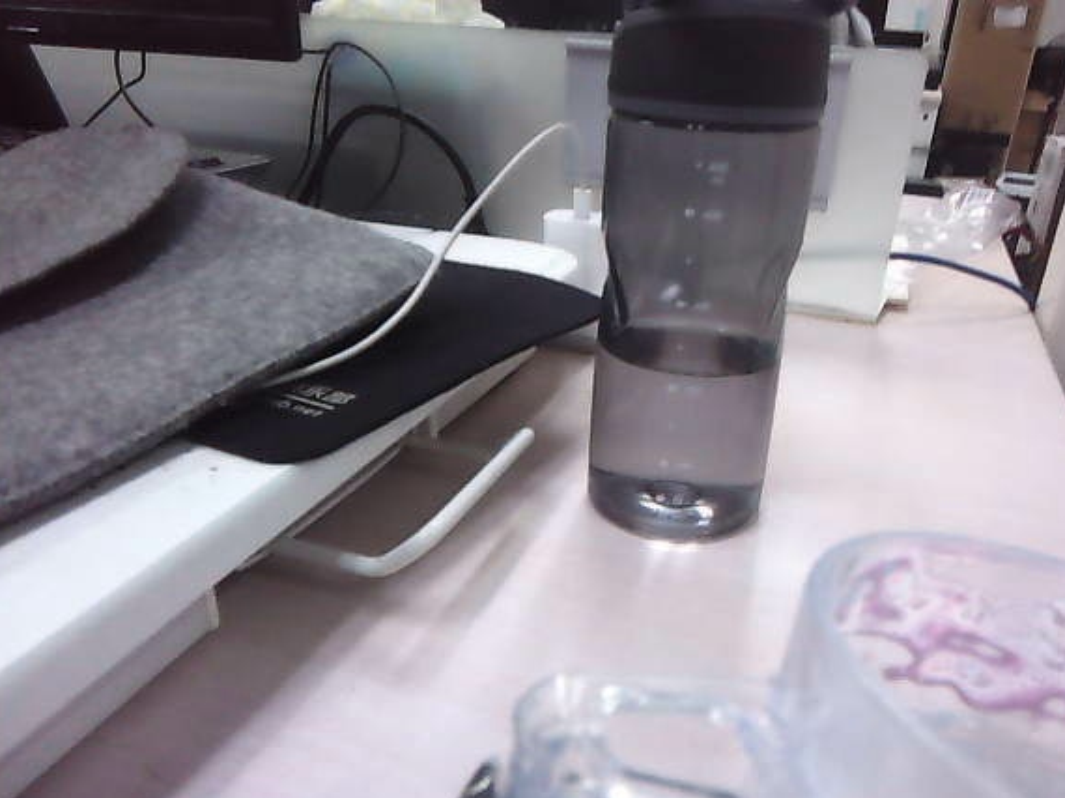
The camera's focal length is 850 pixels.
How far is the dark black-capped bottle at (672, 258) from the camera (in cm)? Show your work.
True span ≈ 6.3 cm
Endpoints: (606, 248), (789, 276)
Span in the image = √((789 − 606)² + (276 − 248)²) = 185 px
Distance from the camera = focal length × true span ÷ span in the image = 850 × 6.3 ÷ 185 = 28.9 cm
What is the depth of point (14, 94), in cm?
53.5
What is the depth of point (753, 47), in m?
0.247
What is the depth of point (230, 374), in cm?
25.3
